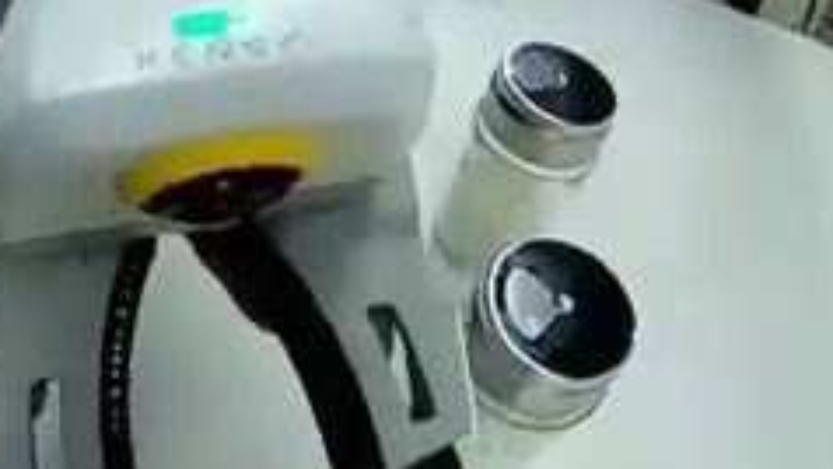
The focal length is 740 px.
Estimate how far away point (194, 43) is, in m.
0.075
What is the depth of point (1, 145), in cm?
7.7
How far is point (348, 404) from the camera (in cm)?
15.0
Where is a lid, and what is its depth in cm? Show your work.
Pixel: (561, 309)
Opposite edges: (497, 257), (624, 363)
Apparent size = √((624 - 497)² + (363 - 257)²) = 165 px
Real size ≈ 4.2 cm
Distance = focal length × real size / apparent size = 740 × 4.2 / 165 = 18.8 cm
